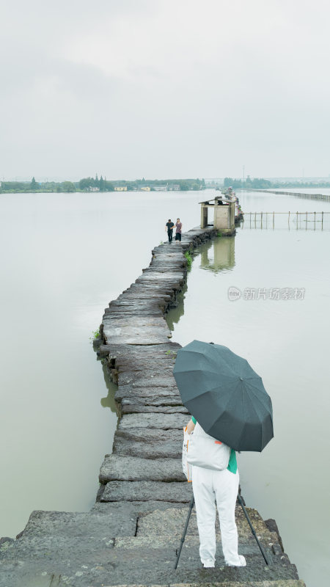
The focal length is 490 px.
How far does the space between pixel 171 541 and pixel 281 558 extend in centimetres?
86

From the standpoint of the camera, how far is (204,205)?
31.8 m

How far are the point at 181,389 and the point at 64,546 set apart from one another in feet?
5.12

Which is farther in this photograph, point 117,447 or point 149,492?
point 117,447

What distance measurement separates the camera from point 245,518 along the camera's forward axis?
4.18 meters

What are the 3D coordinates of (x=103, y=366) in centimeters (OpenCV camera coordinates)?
(-122, 143, 954)

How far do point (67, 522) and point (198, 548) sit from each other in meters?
1.15

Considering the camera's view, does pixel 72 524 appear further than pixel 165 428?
No

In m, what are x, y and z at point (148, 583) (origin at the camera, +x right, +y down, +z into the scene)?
(-0.10, 1.77, 2.97)

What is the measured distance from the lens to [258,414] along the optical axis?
3.03m

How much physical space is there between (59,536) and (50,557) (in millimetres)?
424

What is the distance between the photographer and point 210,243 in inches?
1148

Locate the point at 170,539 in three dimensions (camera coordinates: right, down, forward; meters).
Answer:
(0.04, 1.91, 3.78)

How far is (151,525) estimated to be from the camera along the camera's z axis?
13.1 ft

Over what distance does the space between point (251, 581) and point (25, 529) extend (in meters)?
1.99

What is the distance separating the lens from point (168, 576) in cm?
301

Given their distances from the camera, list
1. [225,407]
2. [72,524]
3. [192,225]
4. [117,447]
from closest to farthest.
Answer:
1. [225,407]
2. [72,524]
3. [117,447]
4. [192,225]

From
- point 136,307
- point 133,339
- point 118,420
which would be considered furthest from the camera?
point 136,307

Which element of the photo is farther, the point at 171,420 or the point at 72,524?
the point at 171,420

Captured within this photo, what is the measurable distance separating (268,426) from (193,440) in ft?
1.59

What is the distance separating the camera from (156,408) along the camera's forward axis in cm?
648

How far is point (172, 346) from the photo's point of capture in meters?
8.82

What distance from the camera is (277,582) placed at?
2.83m
